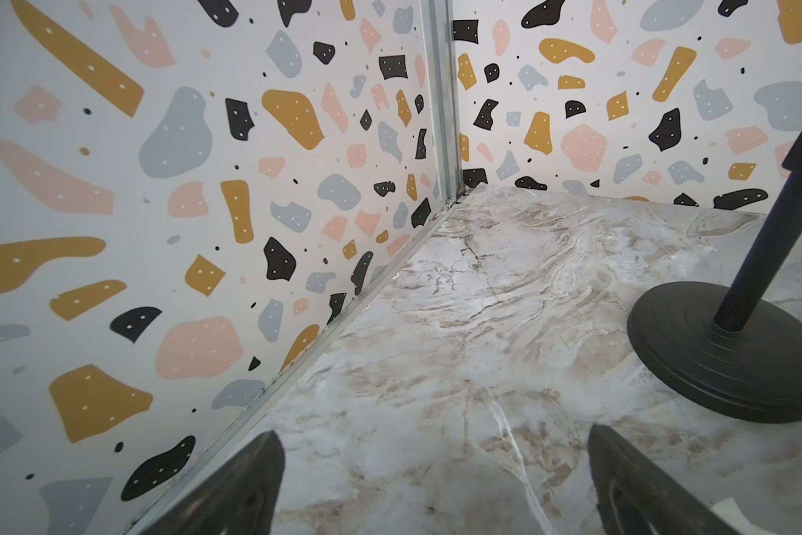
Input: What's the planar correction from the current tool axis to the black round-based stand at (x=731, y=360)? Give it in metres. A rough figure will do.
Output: Right 0.19 m and down 0.05 m.
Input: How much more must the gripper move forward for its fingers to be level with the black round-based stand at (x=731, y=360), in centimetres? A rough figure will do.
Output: 9 cm.
